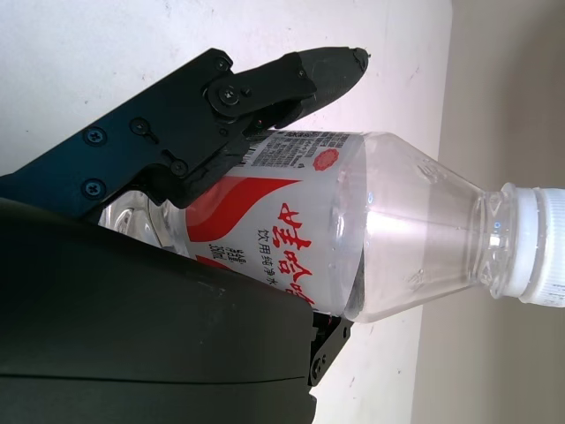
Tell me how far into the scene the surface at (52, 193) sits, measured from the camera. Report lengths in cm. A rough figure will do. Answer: Maybe 6 cm.
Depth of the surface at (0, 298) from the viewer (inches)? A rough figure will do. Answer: Roughly 2 in.
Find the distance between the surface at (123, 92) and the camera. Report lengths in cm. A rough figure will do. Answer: Depth: 17 cm.
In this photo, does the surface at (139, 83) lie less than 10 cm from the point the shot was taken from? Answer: no
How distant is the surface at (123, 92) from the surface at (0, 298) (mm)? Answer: Close to 156 mm.
